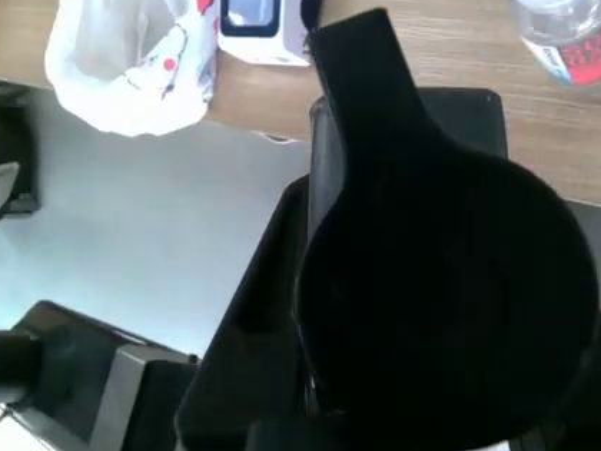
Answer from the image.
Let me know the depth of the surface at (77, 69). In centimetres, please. The depth is 67.3 centimetres.
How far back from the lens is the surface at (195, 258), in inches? 67.7 inches or so.
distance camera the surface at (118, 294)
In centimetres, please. It's 200.4 centimetres away.
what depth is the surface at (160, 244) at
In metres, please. Close to 1.830 metres.
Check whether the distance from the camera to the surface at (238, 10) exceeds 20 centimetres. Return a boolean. true
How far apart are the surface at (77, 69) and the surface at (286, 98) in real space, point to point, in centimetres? ~33.2 centimetres
